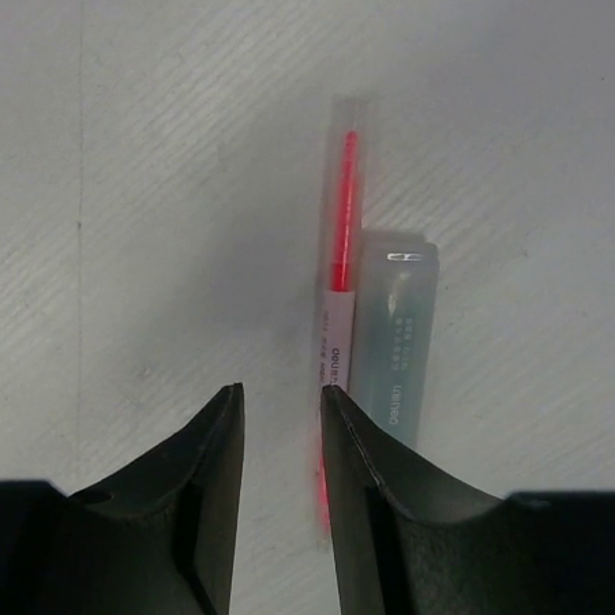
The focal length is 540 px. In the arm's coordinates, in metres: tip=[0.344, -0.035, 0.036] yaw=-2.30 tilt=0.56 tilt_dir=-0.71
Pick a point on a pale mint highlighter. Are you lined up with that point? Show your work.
Pale mint highlighter: pixel (398, 270)
Spot straight below the gripper: (283, 342)
Error right in the image ≈ 0.035 m
Error up in the image ≈ 0.026 m
Image right, in the arm's axes = (cos(yaw), sin(yaw)) = (cos(-2.30), sin(-2.30)) = (-0.666, -0.746)
Image up, in the arm's axes = (-sin(yaw), cos(yaw)) = (0.746, -0.666)
Move = error right * image right + error up * image up = 0.035 * (-0.666, -0.746) + 0.026 * (0.746, -0.666) = (-0.004, -0.043) m
New position = tip + move = (0.344, -0.035) + (-0.004, -0.043) = (0.340, -0.078) m
Length of the move = sqrt((-0.004)^2 + (-0.043)^2) = 0.043 m
Lined up (within 0.02 m)? 0.043 >= 0.02, so no
